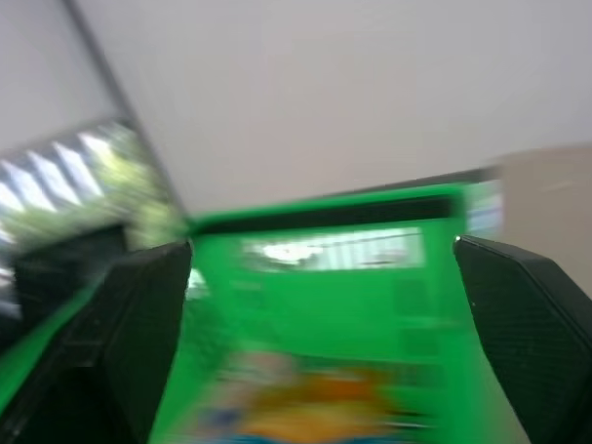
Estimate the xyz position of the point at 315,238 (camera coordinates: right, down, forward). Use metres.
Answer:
(0.016, 0.014, 0.315)

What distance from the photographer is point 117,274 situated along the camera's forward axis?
72 millimetres

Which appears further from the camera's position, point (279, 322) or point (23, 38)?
point (23, 38)

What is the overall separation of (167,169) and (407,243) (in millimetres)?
786

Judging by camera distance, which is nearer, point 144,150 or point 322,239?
point 322,239

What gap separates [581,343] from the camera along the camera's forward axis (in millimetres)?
59

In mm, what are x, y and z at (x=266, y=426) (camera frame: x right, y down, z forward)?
(-22, 153, 282)

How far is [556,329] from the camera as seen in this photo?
6.4cm

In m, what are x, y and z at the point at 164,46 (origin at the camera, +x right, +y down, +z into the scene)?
(-0.275, -0.369, 0.798)

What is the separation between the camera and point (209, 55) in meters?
0.770

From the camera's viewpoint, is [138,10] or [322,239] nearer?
[322,239]

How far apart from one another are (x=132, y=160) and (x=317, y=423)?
80.1 cm

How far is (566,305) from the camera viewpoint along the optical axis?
64mm

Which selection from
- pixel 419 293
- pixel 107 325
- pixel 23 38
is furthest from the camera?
pixel 23 38

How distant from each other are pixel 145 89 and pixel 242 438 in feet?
2.625

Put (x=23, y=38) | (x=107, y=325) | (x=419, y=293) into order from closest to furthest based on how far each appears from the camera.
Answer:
(x=107, y=325) → (x=419, y=293) → (x=23, y=38)

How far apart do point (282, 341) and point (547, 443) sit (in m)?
0.316

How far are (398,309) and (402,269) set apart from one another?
0.036 m

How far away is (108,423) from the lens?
64mm

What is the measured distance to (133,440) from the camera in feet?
0.216

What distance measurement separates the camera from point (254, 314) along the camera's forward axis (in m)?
0.369

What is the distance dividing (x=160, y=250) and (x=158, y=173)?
36.08 inches

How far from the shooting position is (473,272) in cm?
9.4
